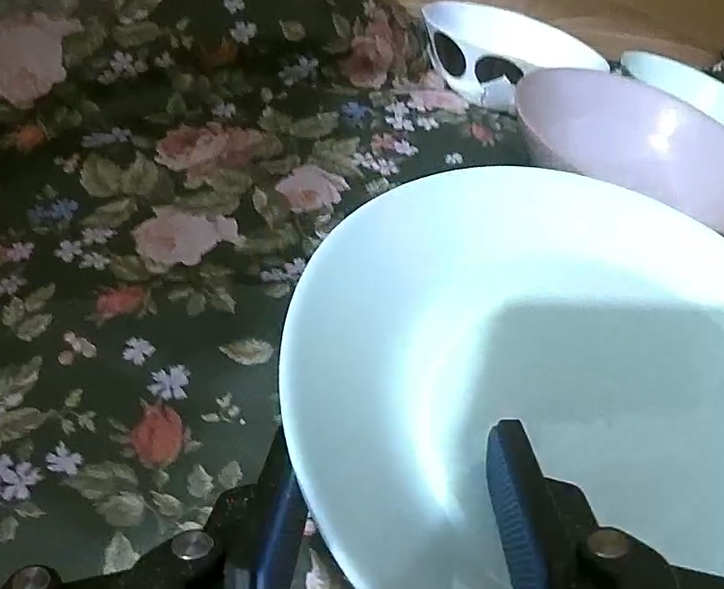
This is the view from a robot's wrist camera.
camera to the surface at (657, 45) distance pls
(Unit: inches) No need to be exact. 18 in.
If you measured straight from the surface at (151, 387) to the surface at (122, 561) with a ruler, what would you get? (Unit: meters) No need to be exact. 0.06 m.
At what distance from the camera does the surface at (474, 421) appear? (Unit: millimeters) 136 mm.
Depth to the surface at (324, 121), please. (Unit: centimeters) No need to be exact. 31 cm.
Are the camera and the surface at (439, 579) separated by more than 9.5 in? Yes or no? No.
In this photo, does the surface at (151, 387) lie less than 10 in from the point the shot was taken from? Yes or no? Yes.
